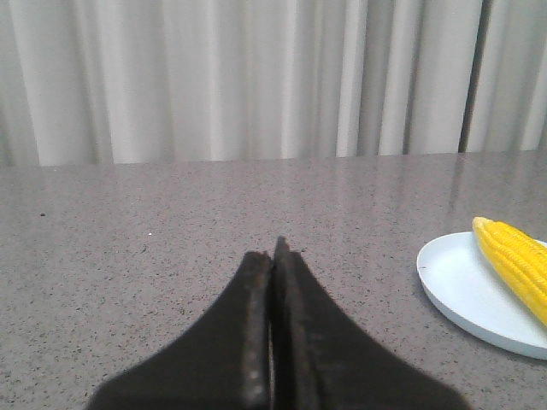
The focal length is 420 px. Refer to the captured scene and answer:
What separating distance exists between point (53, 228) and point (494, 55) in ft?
2.538

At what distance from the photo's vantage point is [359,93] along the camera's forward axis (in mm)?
767

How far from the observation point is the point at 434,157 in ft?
2.616

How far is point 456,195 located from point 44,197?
607 millimetres

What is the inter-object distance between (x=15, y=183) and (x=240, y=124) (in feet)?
1.234

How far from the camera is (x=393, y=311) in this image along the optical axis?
380 millimetres

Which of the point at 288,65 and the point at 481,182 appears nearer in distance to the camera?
the point at 481,182

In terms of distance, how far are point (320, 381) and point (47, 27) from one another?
2.465 ft

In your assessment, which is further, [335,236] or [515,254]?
[335,236]

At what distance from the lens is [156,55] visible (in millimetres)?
700

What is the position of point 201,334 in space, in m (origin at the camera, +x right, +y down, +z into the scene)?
(-0.013, 0.026, 0.075)

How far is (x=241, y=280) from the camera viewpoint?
0.329 feet

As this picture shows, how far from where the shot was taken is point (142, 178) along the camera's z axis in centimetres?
69.5

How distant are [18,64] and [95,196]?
260mm

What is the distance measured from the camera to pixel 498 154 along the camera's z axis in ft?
2.666

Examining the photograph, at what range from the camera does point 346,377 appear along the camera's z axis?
0.063 metres

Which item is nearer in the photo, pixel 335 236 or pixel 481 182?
pixel 335 236

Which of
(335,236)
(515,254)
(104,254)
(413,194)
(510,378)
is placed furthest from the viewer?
(413,194)

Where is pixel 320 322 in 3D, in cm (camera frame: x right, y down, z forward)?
(0.9, 2.6, 8.1)

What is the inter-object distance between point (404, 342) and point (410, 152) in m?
0.555

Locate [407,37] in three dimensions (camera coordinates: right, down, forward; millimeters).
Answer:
(231, -259, 735)

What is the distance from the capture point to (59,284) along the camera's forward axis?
0.418 meters

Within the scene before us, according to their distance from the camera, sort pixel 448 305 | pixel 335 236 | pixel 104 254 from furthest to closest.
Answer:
1. pixel 335 236
2. pixel 104 254
3. pixel 448 305
